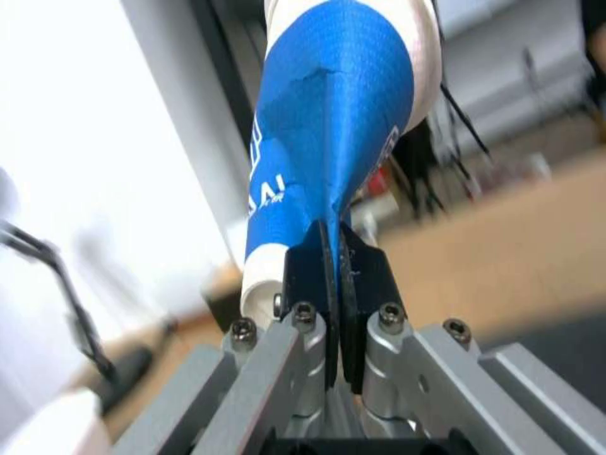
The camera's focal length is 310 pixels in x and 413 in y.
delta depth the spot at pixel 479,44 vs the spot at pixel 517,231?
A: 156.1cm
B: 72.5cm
A

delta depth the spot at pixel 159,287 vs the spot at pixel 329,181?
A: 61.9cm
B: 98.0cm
A

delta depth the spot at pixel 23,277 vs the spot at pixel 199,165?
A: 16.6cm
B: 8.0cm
A

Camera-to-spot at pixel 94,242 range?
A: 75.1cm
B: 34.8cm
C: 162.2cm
A

